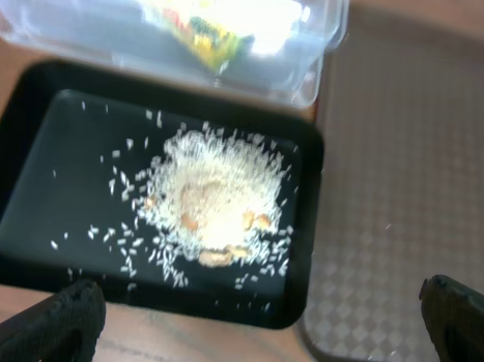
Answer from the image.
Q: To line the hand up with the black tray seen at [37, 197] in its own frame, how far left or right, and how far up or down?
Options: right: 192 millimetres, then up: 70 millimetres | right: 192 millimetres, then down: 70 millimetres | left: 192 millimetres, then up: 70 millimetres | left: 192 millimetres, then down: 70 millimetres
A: left: 192 millimetres, then down: 70 millimetres
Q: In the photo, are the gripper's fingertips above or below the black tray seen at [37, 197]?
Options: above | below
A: below
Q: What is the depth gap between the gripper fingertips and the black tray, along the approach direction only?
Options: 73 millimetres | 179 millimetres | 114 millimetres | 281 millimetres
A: 179 millimetres
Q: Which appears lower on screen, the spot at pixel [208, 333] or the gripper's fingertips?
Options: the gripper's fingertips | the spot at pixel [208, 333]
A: the spot at pixel [208, 333]
